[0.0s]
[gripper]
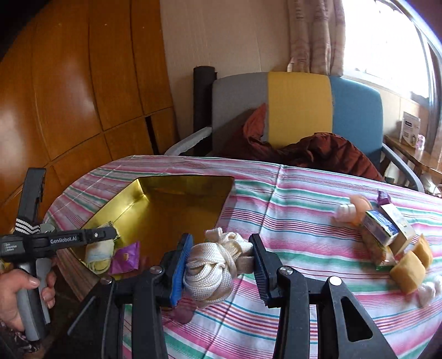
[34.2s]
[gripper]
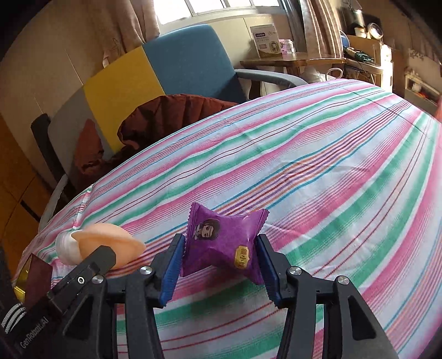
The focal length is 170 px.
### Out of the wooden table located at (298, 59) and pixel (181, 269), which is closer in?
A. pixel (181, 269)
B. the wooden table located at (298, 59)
A

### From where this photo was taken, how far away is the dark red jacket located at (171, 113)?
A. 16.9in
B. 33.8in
A

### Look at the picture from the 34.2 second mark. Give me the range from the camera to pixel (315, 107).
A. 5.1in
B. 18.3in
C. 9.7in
C

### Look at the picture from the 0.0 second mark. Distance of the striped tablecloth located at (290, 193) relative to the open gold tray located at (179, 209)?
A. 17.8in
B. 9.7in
B

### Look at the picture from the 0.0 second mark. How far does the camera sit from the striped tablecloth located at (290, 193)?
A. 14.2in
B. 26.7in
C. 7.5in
A

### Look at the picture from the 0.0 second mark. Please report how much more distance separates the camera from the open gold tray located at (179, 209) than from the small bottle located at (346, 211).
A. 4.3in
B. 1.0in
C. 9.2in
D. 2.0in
A

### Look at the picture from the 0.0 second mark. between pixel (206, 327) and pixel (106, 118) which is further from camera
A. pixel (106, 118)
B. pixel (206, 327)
A

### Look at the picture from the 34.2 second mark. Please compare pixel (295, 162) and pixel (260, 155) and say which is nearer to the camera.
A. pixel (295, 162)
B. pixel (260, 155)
A

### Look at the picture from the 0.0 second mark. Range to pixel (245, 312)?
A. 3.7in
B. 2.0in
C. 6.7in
C

